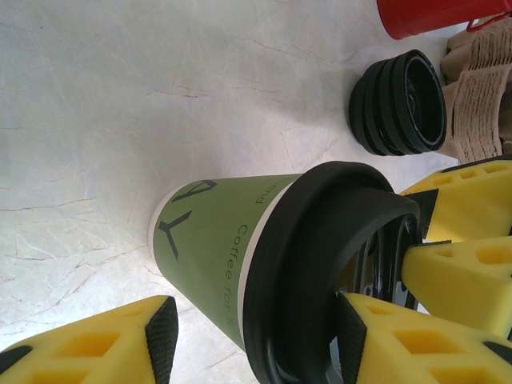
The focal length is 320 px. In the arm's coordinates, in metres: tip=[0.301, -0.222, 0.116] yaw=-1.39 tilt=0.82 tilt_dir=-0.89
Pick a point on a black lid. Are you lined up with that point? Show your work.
Black lid: pixel (312, 264)
Going straight down, the gripper lands at: (254, 311)
Error right in the picture: about 0.008 m
Error up in the picture: about 0.016 m
Picture right, in the arm's axes = (cos(yaw), sin(yaw)) = (cos(-1.39), sin(-1.39)) = (0.180, -0.984)
Picture up, in the arm's axes = (-sin(yaw), cos(yaw)) = (0.984, 0.180)
Move = error right * picture right + error up * picture up = 0.008 * (0.180, -0.984) + 0.016 * (0.984, 0.180) = (0.017, -0.005) m
New position = tip + move = (0.301, -0.222) + (0.017, -0.005) = (0.318, -0.227) m
Length of the move = sqrt(0.017^2 + (-0.005)^2) = 0.018 m
Lined up (within 0.02 m)? 0.018 < 0.02, so yes
